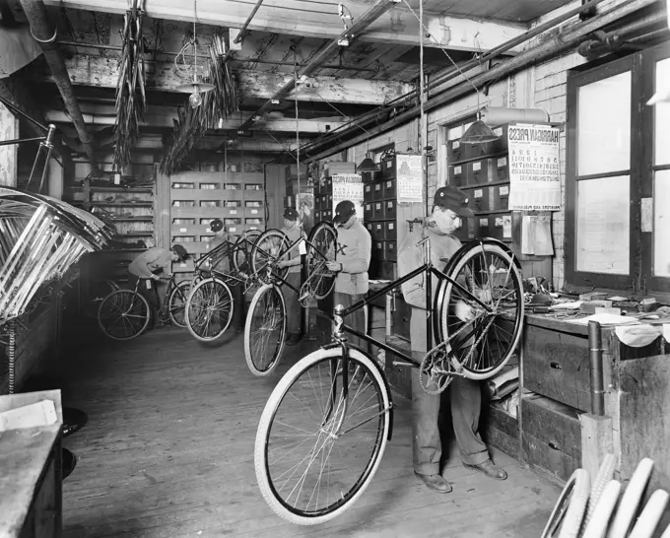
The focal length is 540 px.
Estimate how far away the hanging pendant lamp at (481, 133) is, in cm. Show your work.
Edges: (460, 137), (499, 137)
Actual size ≈ 28.9 cm
Size in the image = 499 - 460 = 39 px
Depth = focal length × actual size / size in the image = 540 × 28.9 / 39 = 400.2 cm
